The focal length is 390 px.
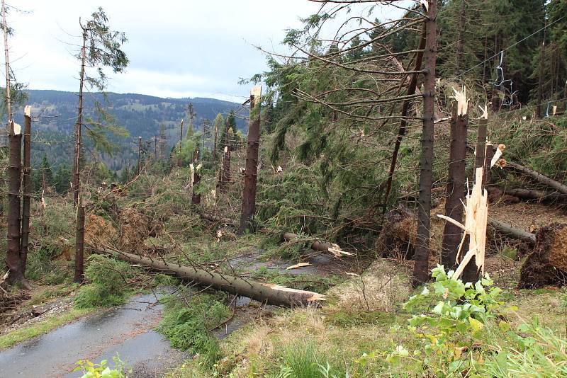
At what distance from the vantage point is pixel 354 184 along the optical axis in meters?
7.44

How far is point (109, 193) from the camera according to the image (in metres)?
10.5

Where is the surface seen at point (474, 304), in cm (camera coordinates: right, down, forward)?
(89, 54, 182)

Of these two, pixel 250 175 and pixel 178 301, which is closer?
pixel 178 301

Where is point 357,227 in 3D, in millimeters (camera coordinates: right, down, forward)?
(1575, 821, 8281)

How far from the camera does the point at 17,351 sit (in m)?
5.13

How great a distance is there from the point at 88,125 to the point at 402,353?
10589 millimetres

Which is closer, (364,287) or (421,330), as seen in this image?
(421,330)

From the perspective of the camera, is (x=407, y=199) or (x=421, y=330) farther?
(x=407, y=199)

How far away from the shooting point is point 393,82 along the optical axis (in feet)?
23.3

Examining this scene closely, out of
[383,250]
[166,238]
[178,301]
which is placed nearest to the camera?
[178,301]

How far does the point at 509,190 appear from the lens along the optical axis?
10.1 m

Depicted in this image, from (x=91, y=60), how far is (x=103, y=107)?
129 cm

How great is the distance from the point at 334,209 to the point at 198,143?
19059mm

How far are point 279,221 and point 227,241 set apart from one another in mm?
2126

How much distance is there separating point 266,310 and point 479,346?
373 cm

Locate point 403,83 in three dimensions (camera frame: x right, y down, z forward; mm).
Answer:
(1888, -1666, 6121)

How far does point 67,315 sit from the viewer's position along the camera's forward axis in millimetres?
6316

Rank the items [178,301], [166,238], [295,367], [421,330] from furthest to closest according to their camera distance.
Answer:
[166,238]
[178,301]
[421,330]
[295,367]

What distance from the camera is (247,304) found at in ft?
20.3

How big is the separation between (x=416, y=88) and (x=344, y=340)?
4.83 meters

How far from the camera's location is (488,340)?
7.61 feet

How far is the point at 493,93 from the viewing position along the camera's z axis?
16266 millimetres
